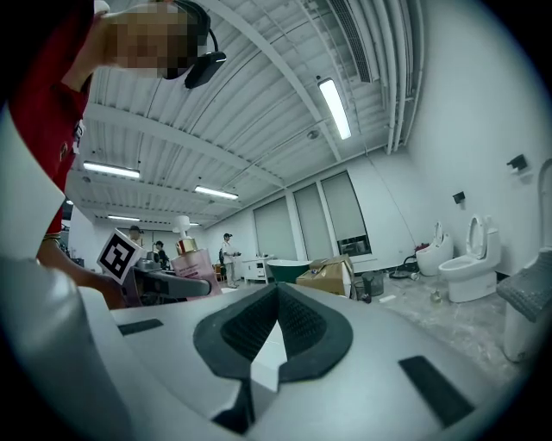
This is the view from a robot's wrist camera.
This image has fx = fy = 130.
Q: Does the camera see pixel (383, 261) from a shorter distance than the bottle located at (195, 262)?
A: no
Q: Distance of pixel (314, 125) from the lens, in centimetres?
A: Roughly 179.0 centimetres.
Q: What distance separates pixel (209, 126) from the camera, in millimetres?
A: About 1734 millimetres from the camera.
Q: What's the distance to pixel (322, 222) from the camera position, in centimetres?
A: Roughly 345.1 centimetres from the viewpoint.
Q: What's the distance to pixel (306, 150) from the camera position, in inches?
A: I'd say 108.1 inches.
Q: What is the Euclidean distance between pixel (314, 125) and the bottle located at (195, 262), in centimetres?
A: roughly 236.6 centimetres
